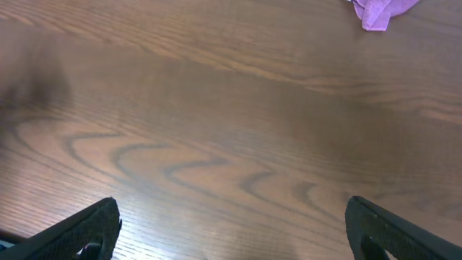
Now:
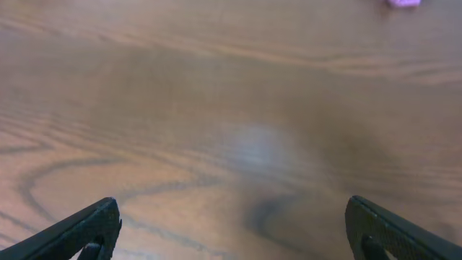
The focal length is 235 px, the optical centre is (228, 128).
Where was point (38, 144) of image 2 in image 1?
[116, 132]
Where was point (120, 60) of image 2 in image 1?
[160, 70]
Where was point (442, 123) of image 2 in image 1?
[370, 131]
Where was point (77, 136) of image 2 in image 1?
[139, 128]
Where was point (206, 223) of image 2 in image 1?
[219, 185]
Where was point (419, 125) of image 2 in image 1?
[355, 132]
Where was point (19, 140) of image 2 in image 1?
[104, 129]
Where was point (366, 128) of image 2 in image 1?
[320, 133]
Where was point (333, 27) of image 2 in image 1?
[316, 47]
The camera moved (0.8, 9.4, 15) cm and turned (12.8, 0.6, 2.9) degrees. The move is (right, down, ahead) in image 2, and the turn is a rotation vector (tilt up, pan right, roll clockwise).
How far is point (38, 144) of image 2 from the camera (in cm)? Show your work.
Same point in image 1: (116, 132)
Lens distortion: small
Without the rotation = (116, 132) rotated by (-12.8, -0.6, -2.9) degrees = (111, 192)
Disparity in x = 111 − 38 = 73 px
Pixels from centre = 111 − 228 = -117 px
Depth = (focal length × move right − pixels from centre × move ahead) / disparity = (235 × 0.8 − (-117) × 15) / 73 = (188 − (-1755)) / 73 = 1943 / 73 = 26.6 cm
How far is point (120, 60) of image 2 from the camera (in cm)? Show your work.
Same point in image 1: (160, 70)
Lens distortion: small
Without the rotation = (160, 70) rotated by (-12.8, -0.6, -2.9) degrees = (158, 127)
Disparity in y = 127 − 60 = 67 px
Pixels from centre = 127 − 128 = -1 px
Depth = (focal length × move down − pixels from centre × move ahead) / disparity = (235 × 9.4 − (-1) × 15) / 67 = (2209 − (-15)) / 67 = 2224 / 67 = 33.2 cm
